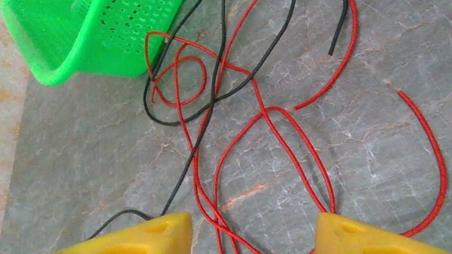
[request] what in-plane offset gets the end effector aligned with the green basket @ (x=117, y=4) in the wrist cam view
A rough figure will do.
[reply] Left: 13 centimeters and up: 4 centimeters
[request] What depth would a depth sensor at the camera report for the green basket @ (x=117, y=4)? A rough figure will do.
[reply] 28 centimeters
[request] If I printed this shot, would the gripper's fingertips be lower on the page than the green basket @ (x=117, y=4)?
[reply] Yes
